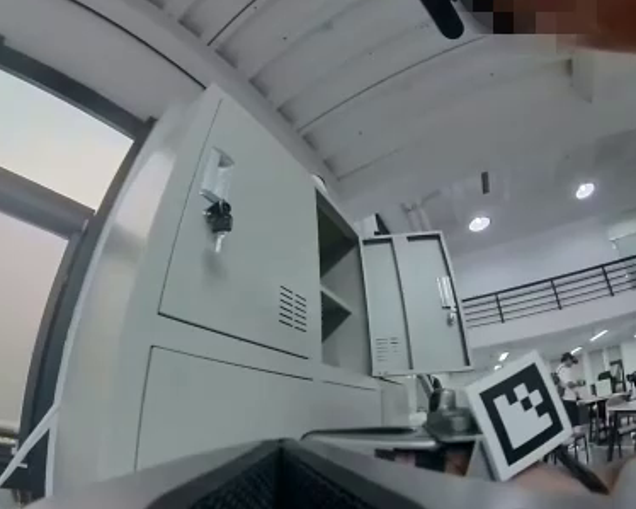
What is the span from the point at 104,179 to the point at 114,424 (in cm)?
116.8

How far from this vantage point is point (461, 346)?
0.610 metres

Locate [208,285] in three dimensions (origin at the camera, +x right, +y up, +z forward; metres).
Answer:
(-0.124, -0.032, 0.272)

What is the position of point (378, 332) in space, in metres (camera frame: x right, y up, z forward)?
(0.166, -0.203, 0.663)

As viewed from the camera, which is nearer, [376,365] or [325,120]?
[376,365]

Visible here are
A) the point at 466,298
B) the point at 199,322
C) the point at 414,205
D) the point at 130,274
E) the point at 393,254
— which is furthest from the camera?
the point at 466,298

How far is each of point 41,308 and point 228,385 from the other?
864 millimetres

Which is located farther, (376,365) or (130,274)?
(376,365)

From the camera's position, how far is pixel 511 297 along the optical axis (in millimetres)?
5459

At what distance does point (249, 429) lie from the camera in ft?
0.777

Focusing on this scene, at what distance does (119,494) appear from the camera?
0.035 m

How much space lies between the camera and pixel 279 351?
334mm

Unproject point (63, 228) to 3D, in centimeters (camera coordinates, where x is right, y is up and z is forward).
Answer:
(-88.8, 14.8, 67.1)

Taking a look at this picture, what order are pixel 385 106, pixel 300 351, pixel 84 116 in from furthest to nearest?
1. pixel 385 106
2. pixel 84 116
3. pixel 300 351

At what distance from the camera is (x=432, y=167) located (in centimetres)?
165.6

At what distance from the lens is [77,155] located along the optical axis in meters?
0.822

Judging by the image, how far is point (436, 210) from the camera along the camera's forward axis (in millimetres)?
5309

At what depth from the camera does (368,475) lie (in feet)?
0.197

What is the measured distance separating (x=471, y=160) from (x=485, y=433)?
1.790m

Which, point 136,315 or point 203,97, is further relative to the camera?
point 203,97

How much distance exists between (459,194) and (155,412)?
5758 mm

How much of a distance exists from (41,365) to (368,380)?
35.62 inches

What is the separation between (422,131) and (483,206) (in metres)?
4.446
